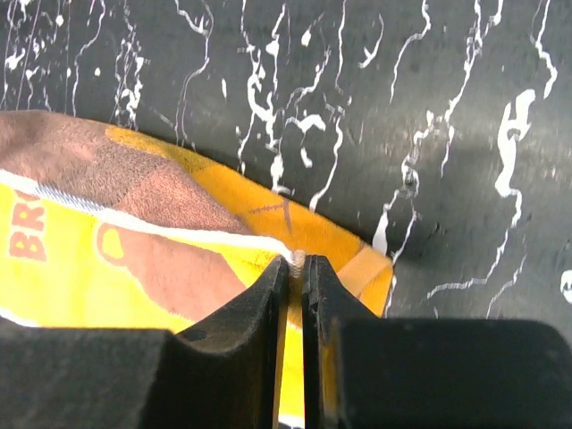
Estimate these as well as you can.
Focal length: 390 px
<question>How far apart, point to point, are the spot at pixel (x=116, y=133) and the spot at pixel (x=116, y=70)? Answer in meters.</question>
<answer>Around 0.055 m, point to point.</answer>
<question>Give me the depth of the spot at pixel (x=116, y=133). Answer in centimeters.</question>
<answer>I'd say 25.1 cm.</answer>
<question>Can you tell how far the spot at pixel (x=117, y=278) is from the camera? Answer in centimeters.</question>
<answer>29.2 cm or so.</answer>
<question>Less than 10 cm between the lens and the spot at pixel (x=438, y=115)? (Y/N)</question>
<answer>N</answer>
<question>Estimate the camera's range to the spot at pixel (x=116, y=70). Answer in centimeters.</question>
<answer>I'd estimate 27.6 cm.</answer>
